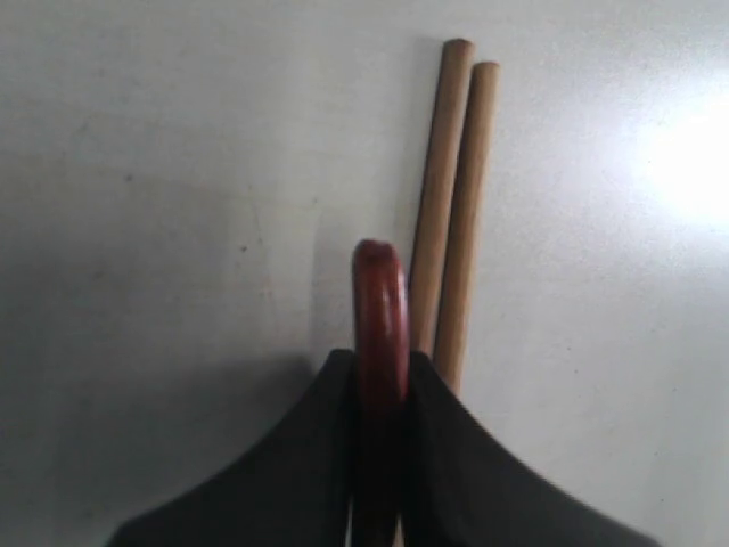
<question>does point [629, 46] sit closer to the lens than point [144, 137] does
Return JSON.</question>
<answer>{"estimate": false}</answer>
<question>In this picture, how far from the camera is point [240, 326] in cm? Return JSON.</question>
<answer>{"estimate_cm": 11.1}</answer>
<question>What is the distance between the camera and point [182, 336] in cm? Return JSON.</question>
<answer>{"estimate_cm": 10.4}</answer>
<question>I need the actual distance from point [182, 336] to point [629, 46], not the on-screen one. [cm] Return JSON.</question>
<answer>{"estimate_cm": 14.9}</answer>
